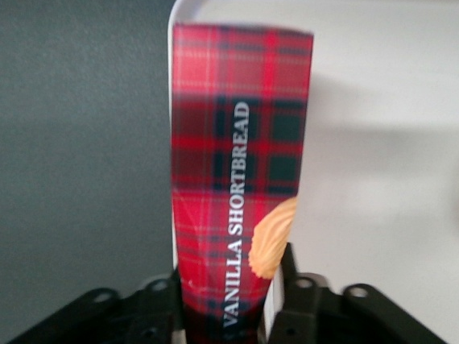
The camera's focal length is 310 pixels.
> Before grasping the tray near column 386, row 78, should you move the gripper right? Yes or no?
Yes
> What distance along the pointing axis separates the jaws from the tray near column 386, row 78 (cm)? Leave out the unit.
5
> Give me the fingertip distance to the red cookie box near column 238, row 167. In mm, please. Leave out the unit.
84
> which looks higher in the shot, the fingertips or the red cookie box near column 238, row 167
The red cookie box near column 238, row 167
